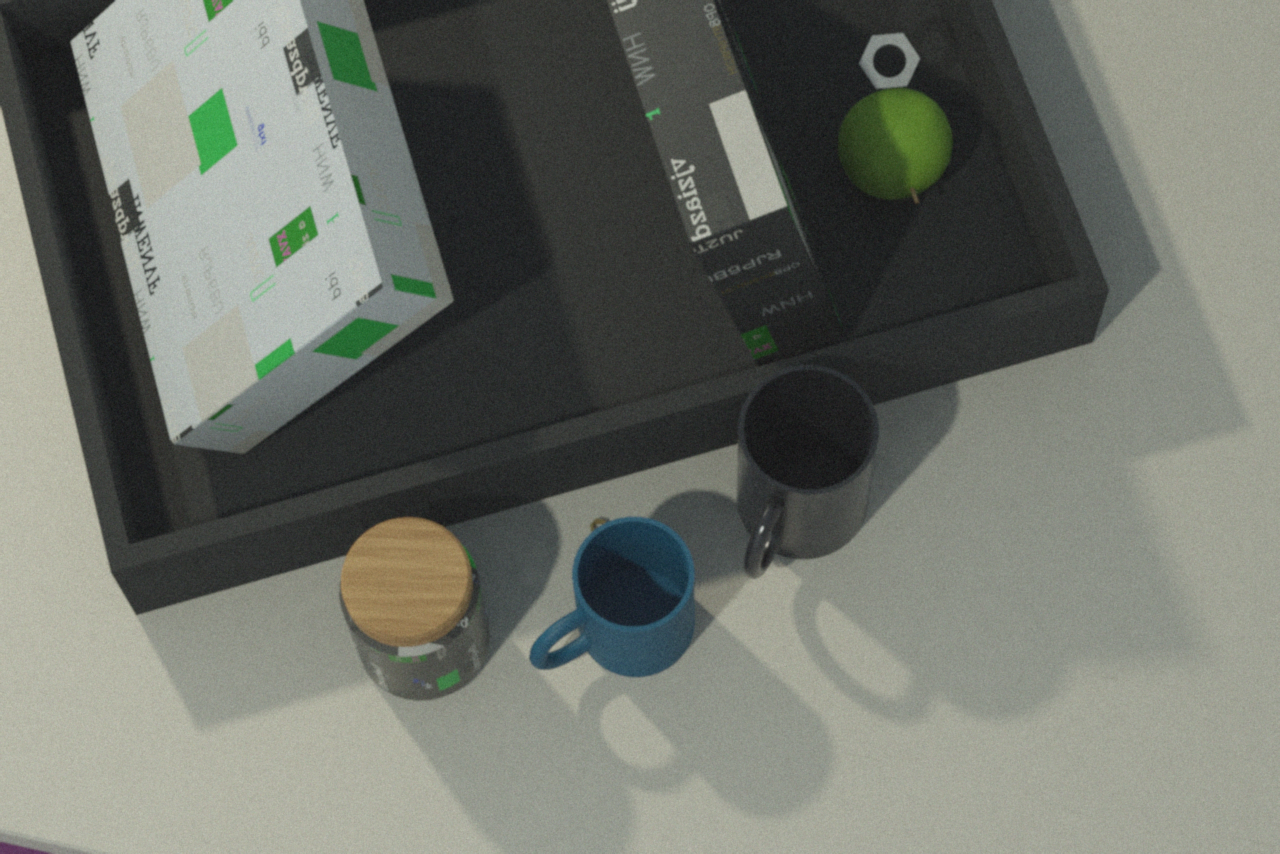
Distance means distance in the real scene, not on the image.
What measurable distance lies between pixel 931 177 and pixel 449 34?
1.083 ft

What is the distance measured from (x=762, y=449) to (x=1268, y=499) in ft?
0.993

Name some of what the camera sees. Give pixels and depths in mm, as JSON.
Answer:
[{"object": "box", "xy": [257, 203], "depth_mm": 1593}, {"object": "nut", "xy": [889, 41], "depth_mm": 1675}]

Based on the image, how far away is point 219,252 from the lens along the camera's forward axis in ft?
5.283

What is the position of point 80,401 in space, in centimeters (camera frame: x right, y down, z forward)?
(-32.5, -1.5, 159.8)

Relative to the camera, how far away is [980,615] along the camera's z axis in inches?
63.56

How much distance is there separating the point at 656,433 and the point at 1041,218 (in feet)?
0.897

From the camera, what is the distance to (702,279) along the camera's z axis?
5.577 feet

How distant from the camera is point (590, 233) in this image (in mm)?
1714

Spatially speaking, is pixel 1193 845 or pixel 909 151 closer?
pixel 1193 845

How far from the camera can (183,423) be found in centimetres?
161.4

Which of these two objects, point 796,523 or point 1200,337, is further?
point 1200,337

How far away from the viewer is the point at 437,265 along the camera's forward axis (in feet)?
5.128

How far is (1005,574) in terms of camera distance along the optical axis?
1624mm

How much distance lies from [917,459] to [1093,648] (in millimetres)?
155

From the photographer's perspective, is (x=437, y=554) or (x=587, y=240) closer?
(x=437, y=554)

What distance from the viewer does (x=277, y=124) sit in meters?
1.589

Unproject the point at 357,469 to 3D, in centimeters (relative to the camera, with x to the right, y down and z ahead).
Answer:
(-17.0, 2.6, 165.6)
